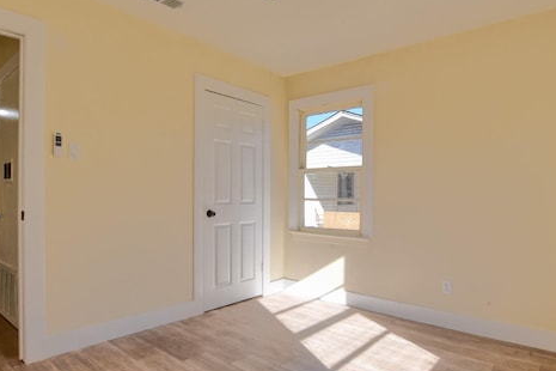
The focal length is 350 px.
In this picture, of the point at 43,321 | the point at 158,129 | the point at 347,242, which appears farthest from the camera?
the point at 347,242

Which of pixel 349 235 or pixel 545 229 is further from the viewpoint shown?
pixel 349 235

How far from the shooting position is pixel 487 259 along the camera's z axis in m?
2.85

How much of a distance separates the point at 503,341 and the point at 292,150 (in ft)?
8.93

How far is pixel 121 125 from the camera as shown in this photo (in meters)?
2.81

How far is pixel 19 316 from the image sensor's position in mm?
2381

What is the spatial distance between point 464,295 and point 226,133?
264 cm

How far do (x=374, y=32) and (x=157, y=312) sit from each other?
3048 mm

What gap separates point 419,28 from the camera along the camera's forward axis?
116 inches

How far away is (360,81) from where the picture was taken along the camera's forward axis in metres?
3.61

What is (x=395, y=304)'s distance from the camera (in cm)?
330

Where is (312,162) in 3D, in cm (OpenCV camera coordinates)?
(40, -27, 410)

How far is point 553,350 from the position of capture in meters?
2.54

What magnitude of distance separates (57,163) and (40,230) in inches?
18.6

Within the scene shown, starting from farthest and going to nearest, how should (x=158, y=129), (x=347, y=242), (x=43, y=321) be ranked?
(x=347, y=242) > (x=158, y=129) > (x=43, y=321)

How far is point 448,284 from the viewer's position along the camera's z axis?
9.94 feet

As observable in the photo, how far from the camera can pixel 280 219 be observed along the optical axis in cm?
419

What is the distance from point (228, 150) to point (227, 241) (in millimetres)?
936

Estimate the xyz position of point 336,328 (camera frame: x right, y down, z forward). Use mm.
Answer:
(506, 1235, 3005)

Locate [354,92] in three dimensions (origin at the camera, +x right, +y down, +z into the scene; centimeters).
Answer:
(78, -94, 362)

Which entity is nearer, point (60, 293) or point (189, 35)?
point (60, 293)

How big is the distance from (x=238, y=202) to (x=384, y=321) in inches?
71.8
